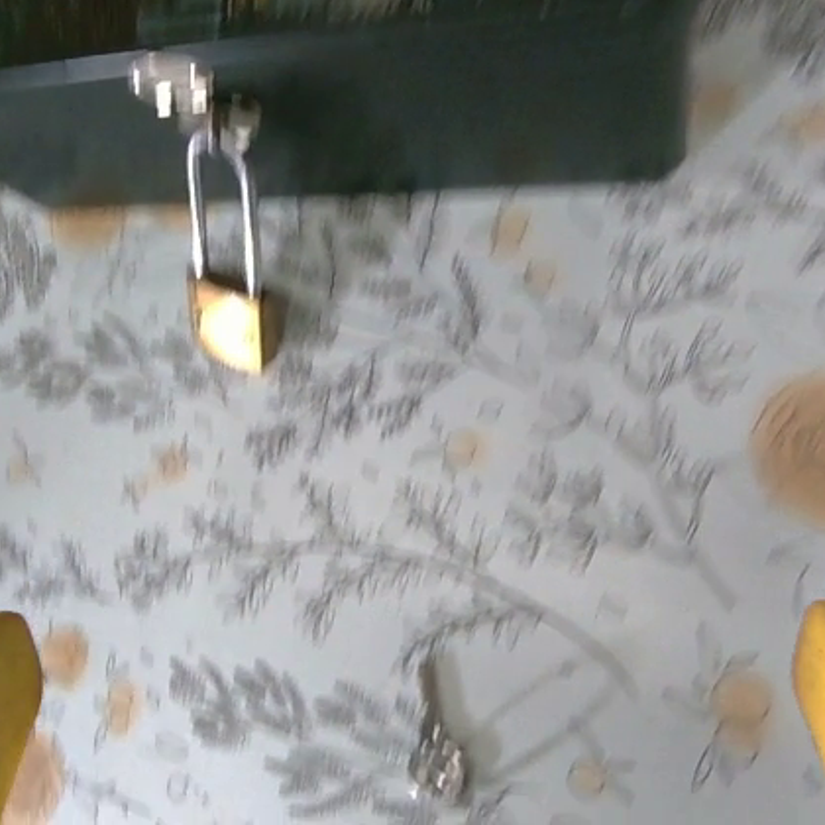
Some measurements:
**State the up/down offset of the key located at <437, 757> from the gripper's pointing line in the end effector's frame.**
down by 0.110 meters

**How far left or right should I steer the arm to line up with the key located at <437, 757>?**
right by 0.007 meters

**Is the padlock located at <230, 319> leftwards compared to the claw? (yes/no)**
yes

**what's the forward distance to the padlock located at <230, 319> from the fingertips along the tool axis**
0.145 meters

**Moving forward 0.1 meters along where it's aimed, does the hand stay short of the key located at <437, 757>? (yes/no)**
no

